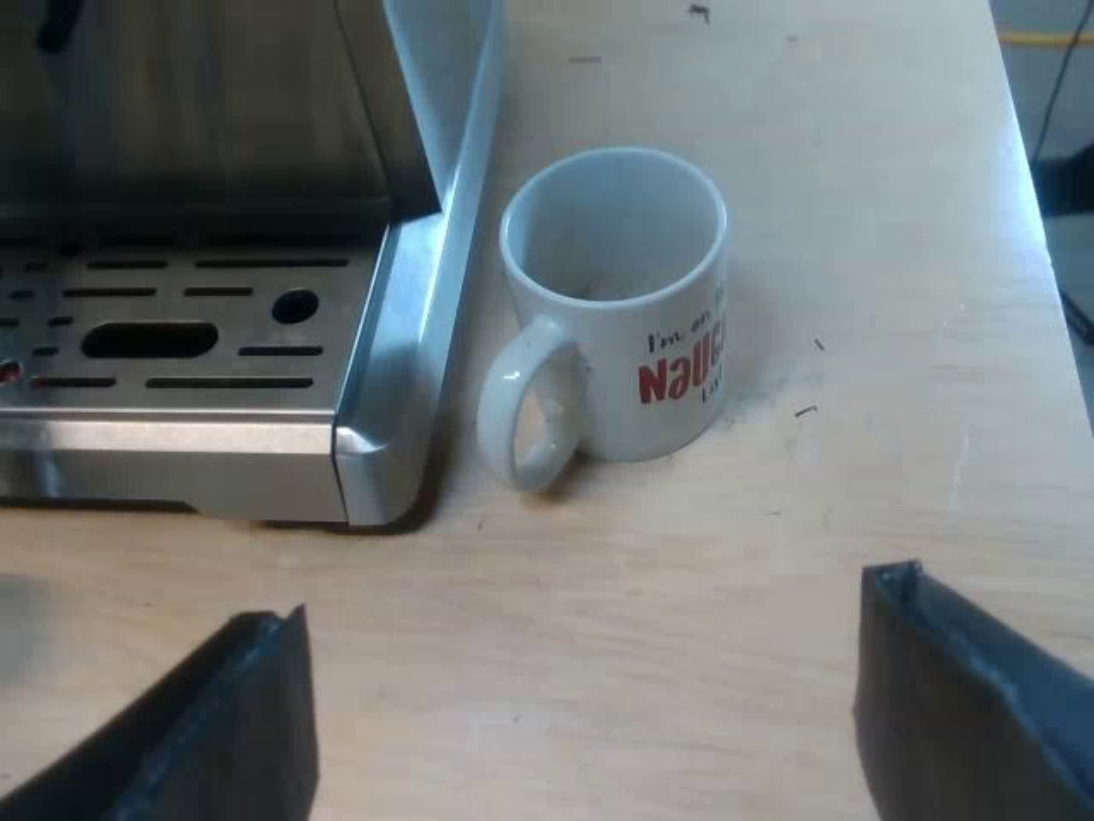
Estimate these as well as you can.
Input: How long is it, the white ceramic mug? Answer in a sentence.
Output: Physically, the white ceramic mug is about 122 mm in length.
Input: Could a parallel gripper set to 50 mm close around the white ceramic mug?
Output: No.
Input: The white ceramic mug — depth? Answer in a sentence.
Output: The white ceramic mug is at a depth of 427 mm.
